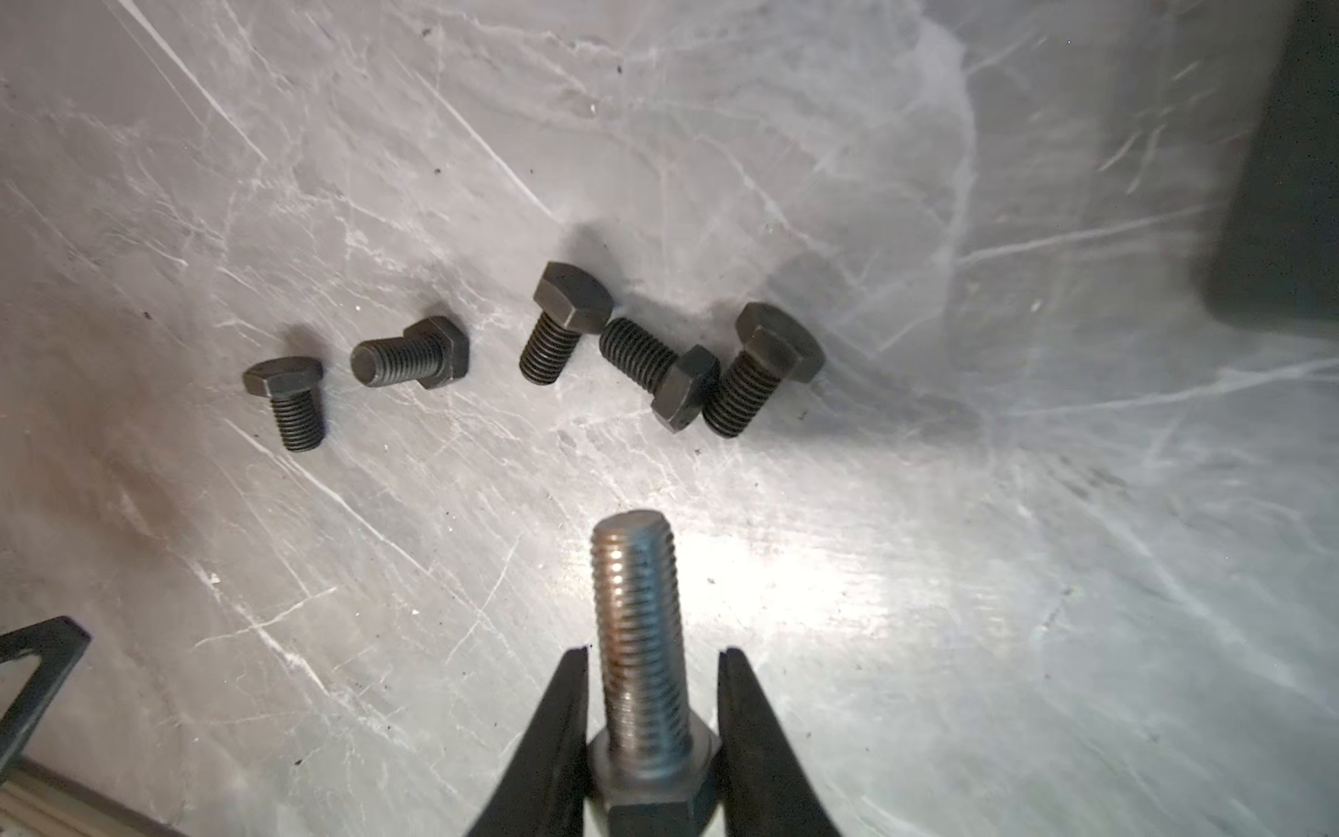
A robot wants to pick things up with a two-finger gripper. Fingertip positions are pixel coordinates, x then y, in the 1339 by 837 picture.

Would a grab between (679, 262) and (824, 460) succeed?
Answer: Yes

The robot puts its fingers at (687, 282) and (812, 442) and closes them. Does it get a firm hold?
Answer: Yes

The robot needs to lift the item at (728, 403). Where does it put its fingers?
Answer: [[737, 232], [747, 497]]

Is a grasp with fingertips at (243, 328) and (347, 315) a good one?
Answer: No

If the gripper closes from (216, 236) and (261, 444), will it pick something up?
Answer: No

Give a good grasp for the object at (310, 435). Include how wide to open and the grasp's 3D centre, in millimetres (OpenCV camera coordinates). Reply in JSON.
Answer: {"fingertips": [[285, 296], [322, 502]], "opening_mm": 81, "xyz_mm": [-144, -1, 193]}

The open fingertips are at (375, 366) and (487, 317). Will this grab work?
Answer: Yes

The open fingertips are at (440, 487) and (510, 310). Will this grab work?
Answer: No

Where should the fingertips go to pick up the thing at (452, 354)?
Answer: [[430, 288], [434, 416]]

